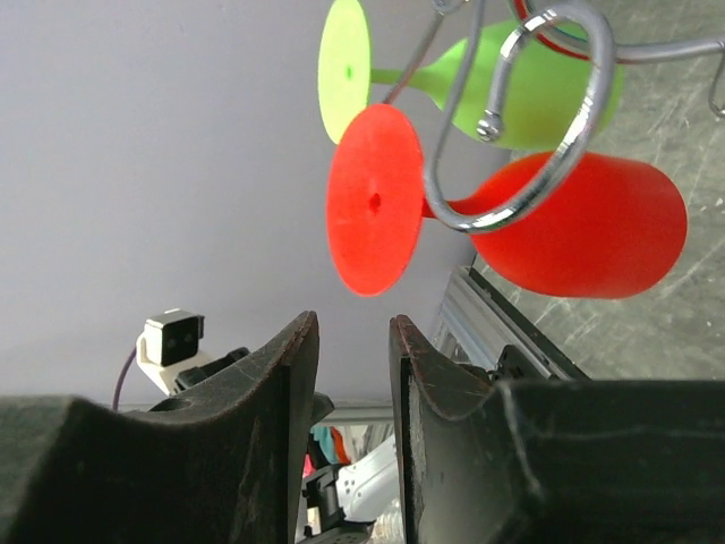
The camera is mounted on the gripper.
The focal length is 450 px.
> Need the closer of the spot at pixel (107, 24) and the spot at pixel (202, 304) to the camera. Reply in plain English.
The spot at pixel (107, 24), it seems.
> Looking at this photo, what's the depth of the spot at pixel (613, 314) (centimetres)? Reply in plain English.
That's 45.5 cm.
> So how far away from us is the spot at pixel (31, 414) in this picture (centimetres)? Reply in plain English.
3.3 cm or so.
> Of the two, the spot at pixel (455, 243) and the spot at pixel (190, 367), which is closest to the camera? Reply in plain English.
Going with the spot at pixel (190, 367).
